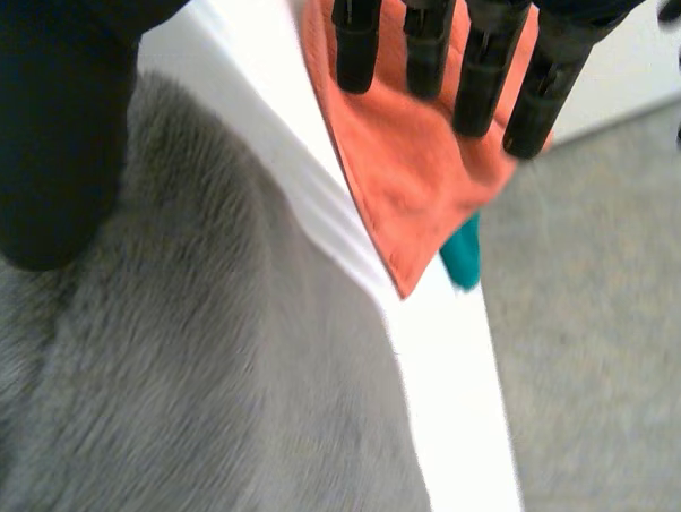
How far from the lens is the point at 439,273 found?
0.530m

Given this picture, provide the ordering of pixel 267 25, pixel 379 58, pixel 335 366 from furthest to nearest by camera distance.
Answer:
pixel 379 58, pixel 267 25, pixel 335 366

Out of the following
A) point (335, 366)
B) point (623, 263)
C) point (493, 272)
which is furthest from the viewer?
point (493, 272)

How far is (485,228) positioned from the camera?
0.810 m

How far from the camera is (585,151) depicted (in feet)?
2.541

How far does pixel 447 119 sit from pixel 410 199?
0.284ft

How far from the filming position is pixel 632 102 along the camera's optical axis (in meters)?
0.733

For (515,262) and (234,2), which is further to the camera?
(515,262)

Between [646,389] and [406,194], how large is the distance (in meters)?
0.414

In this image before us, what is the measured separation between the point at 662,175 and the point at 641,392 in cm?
34.2

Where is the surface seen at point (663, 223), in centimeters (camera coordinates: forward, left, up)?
(64.2, -47.0, 4.7)

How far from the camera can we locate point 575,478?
548mm

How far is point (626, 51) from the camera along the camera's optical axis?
2.262 feet

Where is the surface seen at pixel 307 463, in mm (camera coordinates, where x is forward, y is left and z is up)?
(210, 16, -98)

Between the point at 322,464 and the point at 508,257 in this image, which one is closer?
the point at 322,464

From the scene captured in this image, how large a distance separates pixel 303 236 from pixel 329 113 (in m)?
0.138

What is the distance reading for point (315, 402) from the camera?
233 millimetres

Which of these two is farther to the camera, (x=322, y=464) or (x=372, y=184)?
(x=372, y=184)

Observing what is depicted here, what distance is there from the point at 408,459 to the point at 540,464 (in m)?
0.355

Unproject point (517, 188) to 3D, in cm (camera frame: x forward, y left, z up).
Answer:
(81.5, -32.5, 12.4)

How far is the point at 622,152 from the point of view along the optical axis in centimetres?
73.3

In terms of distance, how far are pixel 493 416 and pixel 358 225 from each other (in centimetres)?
35.3

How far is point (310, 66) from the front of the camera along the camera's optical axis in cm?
37.5
